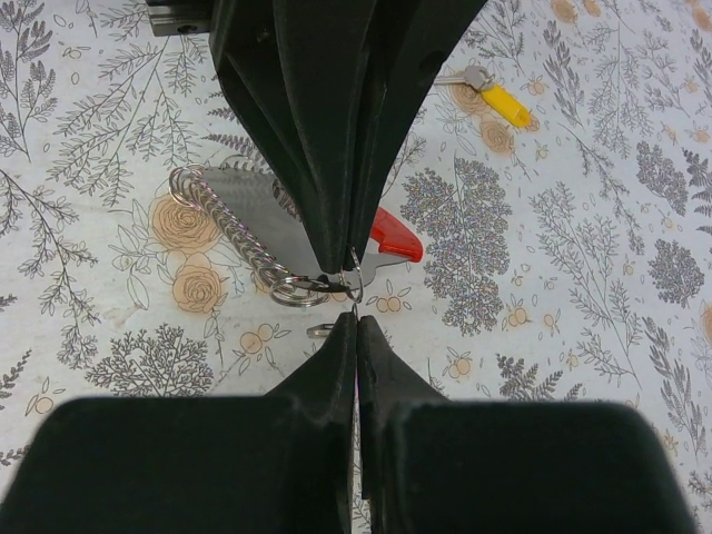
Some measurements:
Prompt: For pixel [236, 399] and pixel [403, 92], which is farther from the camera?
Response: pixel [403, 92]

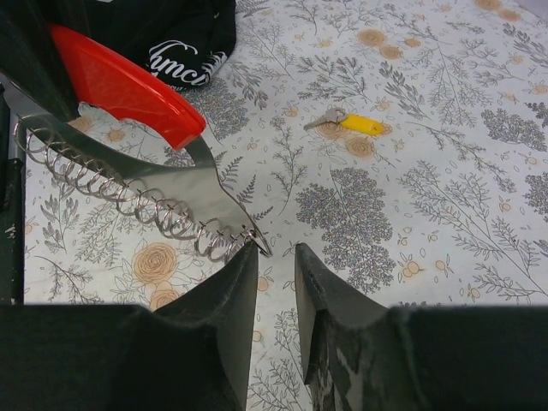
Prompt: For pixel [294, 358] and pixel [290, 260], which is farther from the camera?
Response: pixel [290, 260]

